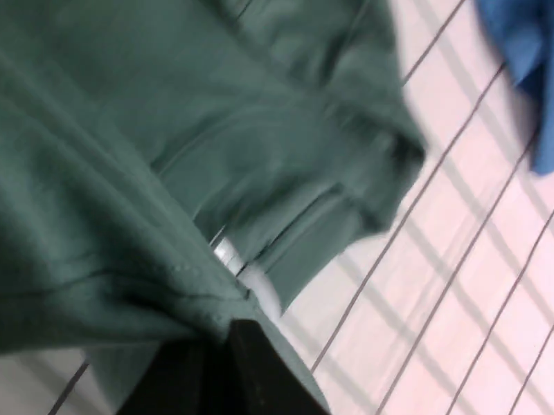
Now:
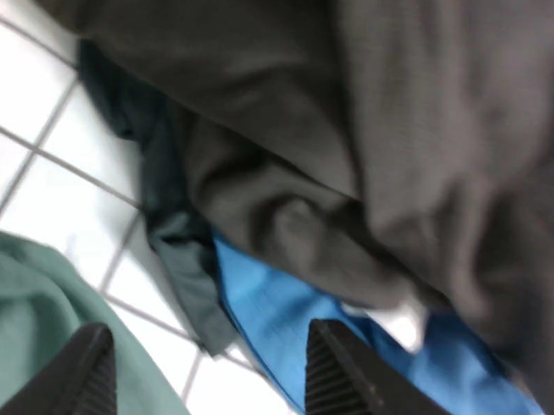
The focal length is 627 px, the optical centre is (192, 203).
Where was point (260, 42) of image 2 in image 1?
out of view
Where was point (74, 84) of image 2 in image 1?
out of view
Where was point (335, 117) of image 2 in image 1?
out of view
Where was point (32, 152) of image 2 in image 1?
out of view
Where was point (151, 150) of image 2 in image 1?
out of view
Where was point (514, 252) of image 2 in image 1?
out of view
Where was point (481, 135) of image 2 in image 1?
out of view
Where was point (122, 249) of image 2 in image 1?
out of view
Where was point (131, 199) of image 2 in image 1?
out of view
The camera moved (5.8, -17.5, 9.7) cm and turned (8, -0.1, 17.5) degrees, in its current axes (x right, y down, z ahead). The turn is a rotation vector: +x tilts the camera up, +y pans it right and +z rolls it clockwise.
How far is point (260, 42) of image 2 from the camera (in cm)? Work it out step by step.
Match in image 1: out of view, so can't triangulate
Depth by eye ≈ 23.5 cm
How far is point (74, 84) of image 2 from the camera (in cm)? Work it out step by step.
Match in image 1: out of view, so can't triangulate
Depth by eye ≈ 27.2 cm
